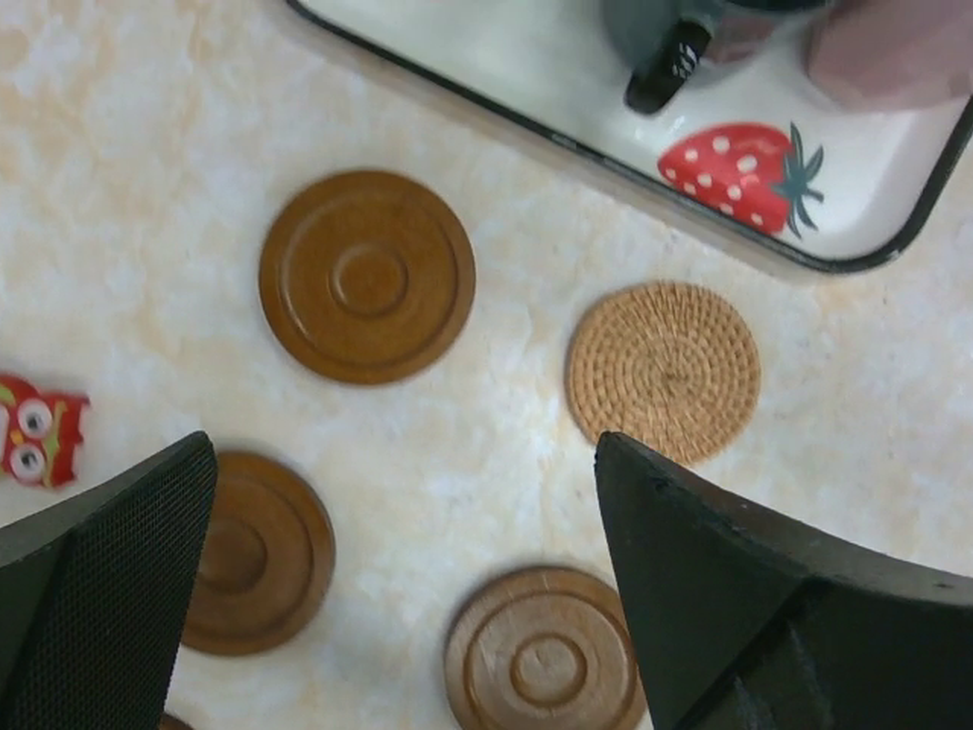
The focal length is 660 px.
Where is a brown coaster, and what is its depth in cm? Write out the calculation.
Pixel: (368, 257)
Endpoints: (260, 277), (475, 277)
Span in the image = 475 - 260 = 215 px
True span ~ 10.8 cm
Distance = focal length * true span / span in the image = 660 * 10.8 / 215 = 33.2 cm
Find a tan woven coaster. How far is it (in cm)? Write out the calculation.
Pixel: (665, 364)
Endpoints: (570, 347), (758, 390)
Span in the image = sqrt((758 - 570)**2 + (390 - 347)**2) = 193 px
True span ~ 10.0 cm
Distance = focal length * true span / span in the image = 660 * 10.0 / 193 = 34.2 cm
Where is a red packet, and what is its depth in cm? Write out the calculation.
Pixel: (11, 429)
Endpoints: (3, 476), (16, 378)
Span in the image = sqrt((16 - 3)**2 + (476 - 378)**2) = 99 px
True span ~ 5.0 cm
Distance = focal length * true span / span in the image = 660 * 5.0 / 99 = 33.3 cm
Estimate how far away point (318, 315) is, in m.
0.334
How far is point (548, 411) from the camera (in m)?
0.344
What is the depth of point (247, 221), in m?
0.341
